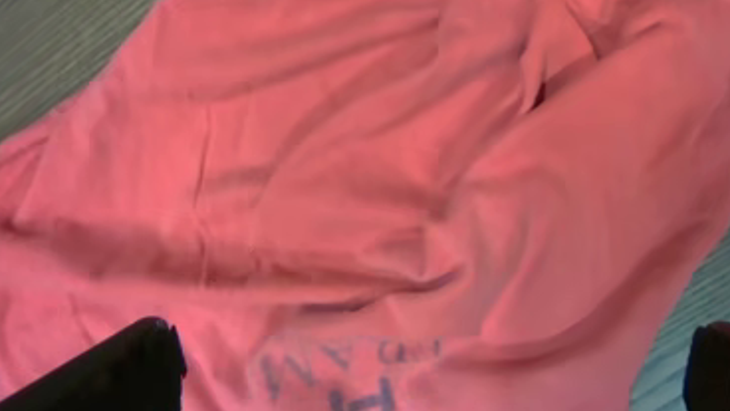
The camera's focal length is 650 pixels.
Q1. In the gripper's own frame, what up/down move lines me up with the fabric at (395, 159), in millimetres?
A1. Move the gripper 90 mm down.

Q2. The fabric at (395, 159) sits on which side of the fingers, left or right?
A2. Confirmed: left.

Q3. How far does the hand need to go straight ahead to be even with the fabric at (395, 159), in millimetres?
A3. 228 mm forward.

